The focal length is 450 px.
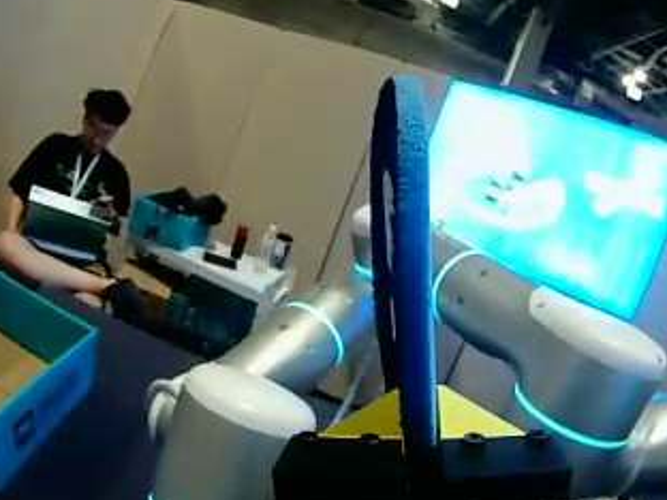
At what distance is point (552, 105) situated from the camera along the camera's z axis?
148.3cm

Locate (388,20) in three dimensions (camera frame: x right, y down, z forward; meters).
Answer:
(0.724, -3.516, 6.275)

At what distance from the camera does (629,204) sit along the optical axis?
1.30 metres

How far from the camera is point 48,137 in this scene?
1.74 meters

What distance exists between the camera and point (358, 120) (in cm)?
224.2

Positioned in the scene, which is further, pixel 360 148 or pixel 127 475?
pixel 360 148

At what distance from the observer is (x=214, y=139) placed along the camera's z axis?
8.156ft

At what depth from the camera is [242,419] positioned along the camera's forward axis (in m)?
0.26

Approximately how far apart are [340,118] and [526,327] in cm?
204.6

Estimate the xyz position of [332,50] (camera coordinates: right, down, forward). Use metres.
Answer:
(-0.037, -1.059, 2.255)

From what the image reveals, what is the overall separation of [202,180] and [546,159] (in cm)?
185.1

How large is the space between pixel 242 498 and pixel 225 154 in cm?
238.9

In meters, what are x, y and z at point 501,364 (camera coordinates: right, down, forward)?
(0.843, 0.605, 2.168)

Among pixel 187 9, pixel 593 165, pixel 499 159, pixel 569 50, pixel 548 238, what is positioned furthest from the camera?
pixel 569 50

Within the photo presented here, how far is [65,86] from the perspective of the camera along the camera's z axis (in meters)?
2.20

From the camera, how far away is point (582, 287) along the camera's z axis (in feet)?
4.67

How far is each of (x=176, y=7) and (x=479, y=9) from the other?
4597mm

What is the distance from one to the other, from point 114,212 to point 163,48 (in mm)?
1247

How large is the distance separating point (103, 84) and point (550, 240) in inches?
101.67

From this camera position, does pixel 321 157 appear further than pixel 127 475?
Yes

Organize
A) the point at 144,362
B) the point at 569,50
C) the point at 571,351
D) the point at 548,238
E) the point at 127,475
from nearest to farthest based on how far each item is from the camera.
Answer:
the point at 571,351 → the point at 127,475 → the point at 144,362 → the point at 548,238 → the point at 569,50

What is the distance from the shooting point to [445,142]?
181.6 cm

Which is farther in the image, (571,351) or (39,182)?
(39,182)
